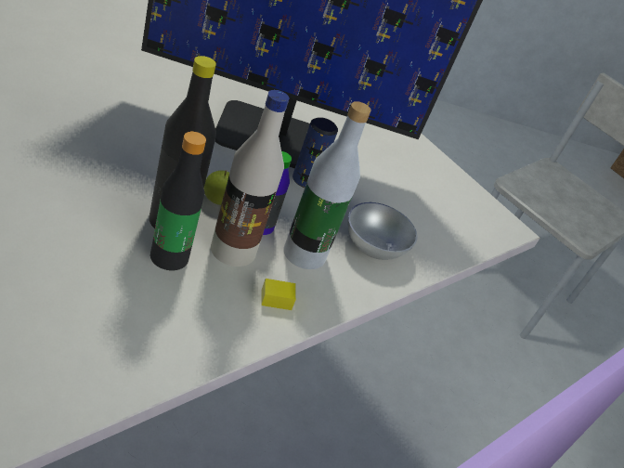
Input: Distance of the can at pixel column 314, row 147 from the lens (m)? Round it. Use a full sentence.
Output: The picture puts the can at pixel column 314, row 147 at a depth of 1.3 m.
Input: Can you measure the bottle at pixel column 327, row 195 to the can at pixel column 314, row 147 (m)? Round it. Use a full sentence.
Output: From the bottle at pixel column 327, row 195 to the can at pixel column 314, row 147 it is 0.2 m.
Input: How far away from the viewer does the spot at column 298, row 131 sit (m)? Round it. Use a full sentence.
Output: The spot at column 298, row 131 appears at a camera distance of 1.5 m.
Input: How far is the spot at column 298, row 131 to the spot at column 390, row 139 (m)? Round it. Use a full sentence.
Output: Measured in 3D, the distance from the spot at column 298, row 131 to the spot at column 390, row 139 is 0.2 m.
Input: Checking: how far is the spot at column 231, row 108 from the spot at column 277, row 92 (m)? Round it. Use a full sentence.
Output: The spot at column 231, row 108 and the spot at column 277, row 92 sit about 0.5 m from each other.
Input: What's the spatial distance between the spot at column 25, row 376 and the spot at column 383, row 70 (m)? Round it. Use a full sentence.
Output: Going straight from the spot at column 25, row 376 to the spot at column 383, row 70 covers 0.8 m.
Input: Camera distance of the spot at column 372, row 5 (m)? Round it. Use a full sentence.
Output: The depth at the spot at column 372, row 5 is 1.2 m.
